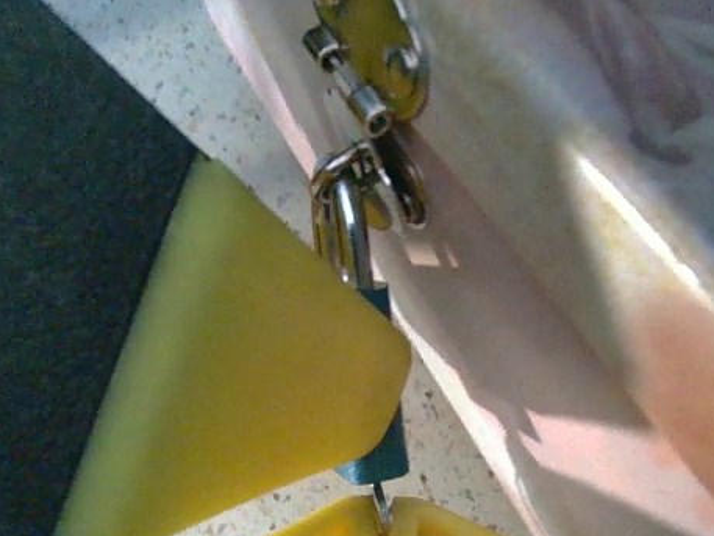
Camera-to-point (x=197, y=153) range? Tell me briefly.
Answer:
Seen from the camera, point (x=197, y=153) lies at a depth of 4.7cm.
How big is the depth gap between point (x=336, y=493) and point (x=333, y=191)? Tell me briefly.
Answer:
The range offset of point (x=336, y=493) beyond point (x=333, y=191) is 5.7cm.
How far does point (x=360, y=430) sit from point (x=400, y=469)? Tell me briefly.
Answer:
As the crow flies, point (x=400, y=469) to point (x=360, y=430) is 1.1cm.
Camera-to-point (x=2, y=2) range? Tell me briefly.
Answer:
Along the camera's viewing axis, point (x=2, y=2) is 4.1cm out.
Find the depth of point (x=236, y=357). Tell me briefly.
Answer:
The depth of point (x=236, y=357) is 5.2cm.
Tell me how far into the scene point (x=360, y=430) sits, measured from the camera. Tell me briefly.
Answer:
The camera is separated from point (x=360, y=430) by 7.0cm.
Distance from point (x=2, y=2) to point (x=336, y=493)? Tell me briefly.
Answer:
The real-world distance between point (x=336, y=493) and point (x=2, y=2) is approximately 13.0cm.
